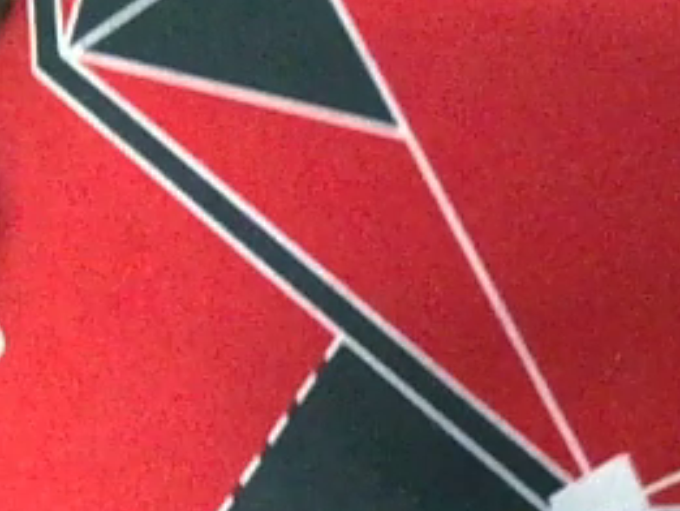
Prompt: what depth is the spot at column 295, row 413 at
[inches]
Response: 5.9 in or so.

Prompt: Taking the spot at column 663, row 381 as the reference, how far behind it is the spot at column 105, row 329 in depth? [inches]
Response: I'd say 1.1 in.

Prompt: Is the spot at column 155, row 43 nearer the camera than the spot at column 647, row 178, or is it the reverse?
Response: It's the spot at column 647, row 178.

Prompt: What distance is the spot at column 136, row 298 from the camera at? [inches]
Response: Its depth is about 6.3 in.

